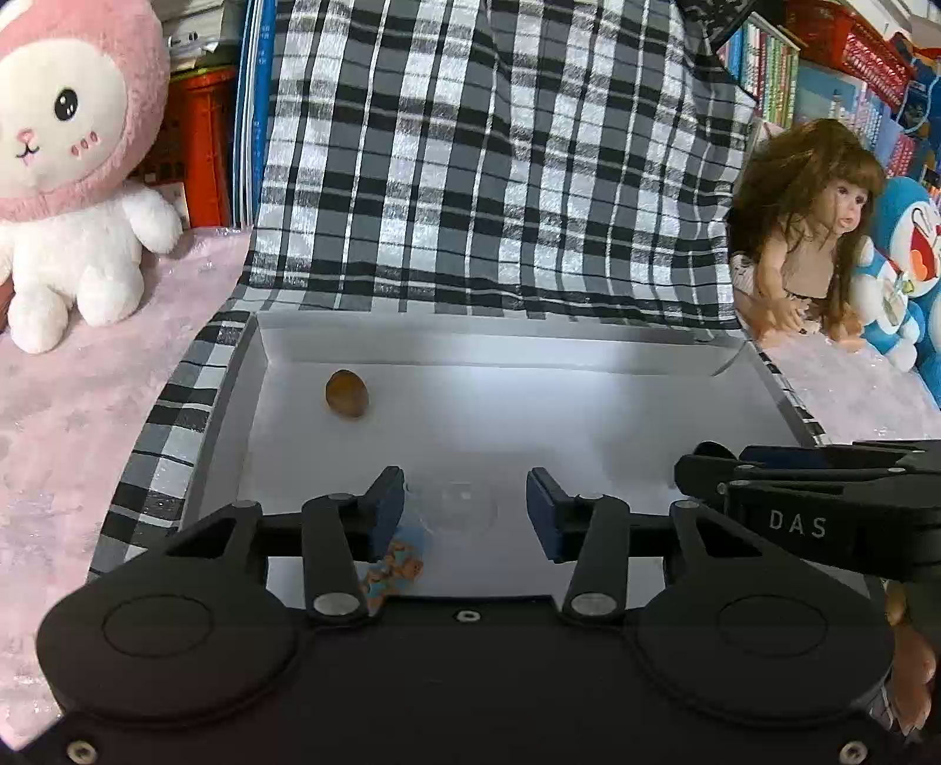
**Question:** Identify the doll and give its position relative to the camera as x, y, z in inches, using the axes x right, y down, z forward.
**Answer:** (12.9, -5.1, 12.5)

**Question:** Estimate where the brown nut is relative to the camera in 3D, returning x, y, z in inches with axes x right, y down, z forward.
**Answer:** (-2.1, 0.4, 7.6)

